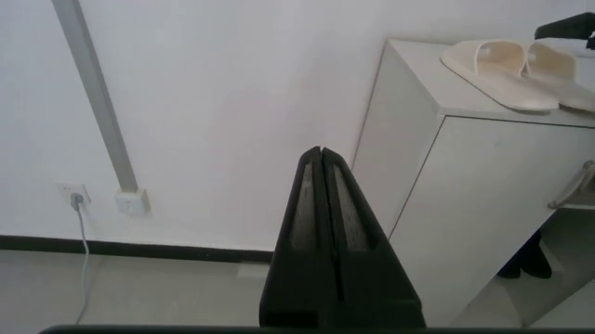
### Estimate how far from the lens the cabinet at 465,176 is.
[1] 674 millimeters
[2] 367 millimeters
[2] 367 millimeters

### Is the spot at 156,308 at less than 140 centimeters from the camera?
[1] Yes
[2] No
[1] Yes

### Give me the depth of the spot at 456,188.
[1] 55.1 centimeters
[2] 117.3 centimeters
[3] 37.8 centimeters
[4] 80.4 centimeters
[3] 37.8 centimeters

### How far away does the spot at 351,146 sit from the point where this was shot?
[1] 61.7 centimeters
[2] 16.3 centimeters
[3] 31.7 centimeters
[1] 61.7 centimeters

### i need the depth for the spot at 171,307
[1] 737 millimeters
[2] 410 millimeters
[1] 737 millimeters

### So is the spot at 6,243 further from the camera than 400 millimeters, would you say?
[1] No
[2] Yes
[2] Yes

